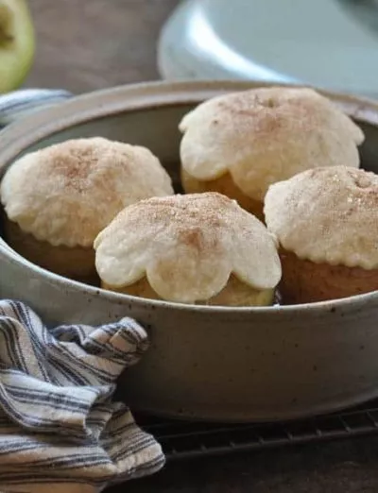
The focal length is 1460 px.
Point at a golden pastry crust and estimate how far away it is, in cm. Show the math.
Position in the image: (187, 247)
Endpoints: (94, 246), (276, 249)
Size in the image = √((276 - 94)² + (249 - 246)²) = 182 px
Actual size ≈ 8.0 cm
Depth = focal length · actual size / size in the image = 1460 · 8.0 / 182 = 64.2 cm
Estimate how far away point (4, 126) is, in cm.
78.7
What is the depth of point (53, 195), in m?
0.70
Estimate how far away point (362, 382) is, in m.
0.64
